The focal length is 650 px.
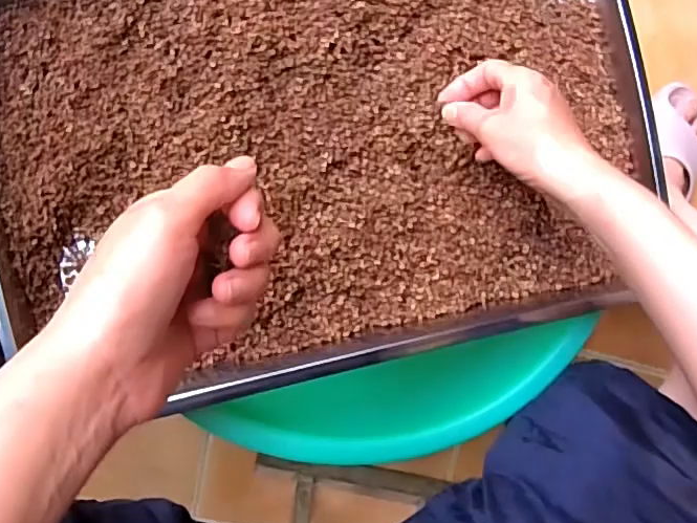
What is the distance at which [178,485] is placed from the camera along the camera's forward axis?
680mm

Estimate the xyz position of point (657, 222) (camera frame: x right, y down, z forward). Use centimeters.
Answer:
(17.8, -2.9, 34.6)

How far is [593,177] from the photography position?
0.37m

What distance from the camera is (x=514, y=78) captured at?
0.42 m

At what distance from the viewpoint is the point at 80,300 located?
9.49 inches

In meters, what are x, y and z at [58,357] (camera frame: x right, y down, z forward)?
(-0.111, 0.034, 0.228)

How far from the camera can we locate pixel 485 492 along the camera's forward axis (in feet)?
1.55

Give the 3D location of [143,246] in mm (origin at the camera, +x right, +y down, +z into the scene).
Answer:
(-81, -8, 249)

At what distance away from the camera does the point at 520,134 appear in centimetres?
40.4

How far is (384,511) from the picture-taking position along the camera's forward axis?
73.2cm

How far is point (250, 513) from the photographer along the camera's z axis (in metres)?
0.70

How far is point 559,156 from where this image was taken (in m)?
0.38
